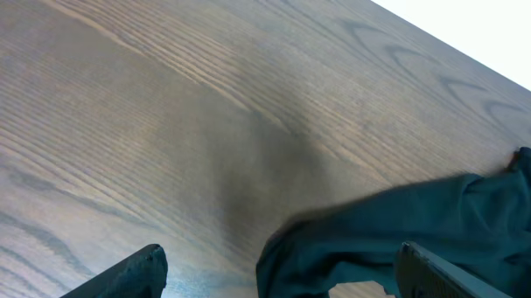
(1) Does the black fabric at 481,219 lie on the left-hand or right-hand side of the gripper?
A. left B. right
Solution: B
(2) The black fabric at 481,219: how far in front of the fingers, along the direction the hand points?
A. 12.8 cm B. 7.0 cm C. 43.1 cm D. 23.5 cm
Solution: D
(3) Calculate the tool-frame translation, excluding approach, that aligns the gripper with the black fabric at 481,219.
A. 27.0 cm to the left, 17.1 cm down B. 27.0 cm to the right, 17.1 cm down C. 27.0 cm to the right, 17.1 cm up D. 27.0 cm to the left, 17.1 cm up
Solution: B
